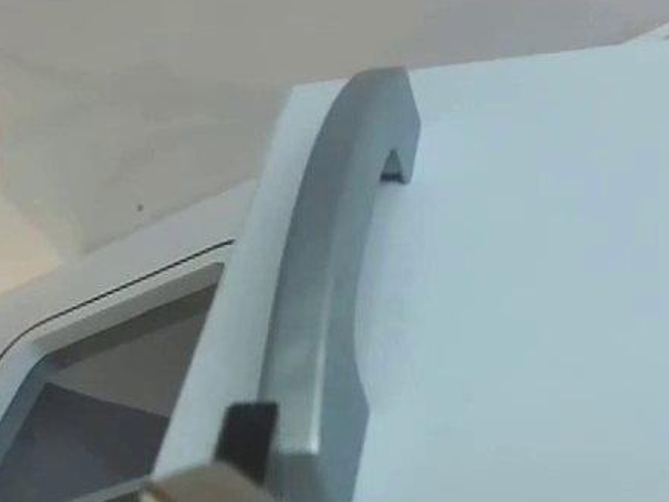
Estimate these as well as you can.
Q: Of point <221, 133> and point <100, 267>, which sits deeper in the scene?
A: point <221, 133>
Q: What's the depth of point <51, 415> in this frame (millimetres)?
A: 428 millimeters
Q: Give me the depth of point <242, 498>. [millimetres]
A: 121 millimeters
Q: Tell me which of point <58, 351> and point <138, 158> is more distant from the lens.
A: point <138, 158>
Q: What's the camera depth reading for point <147, 219> (millimetres)?
A: 581 millimeters
Q: What is the direct line distance between point <58, 351> and point <138, 158> (millimetres)?
A: 141 millimeters
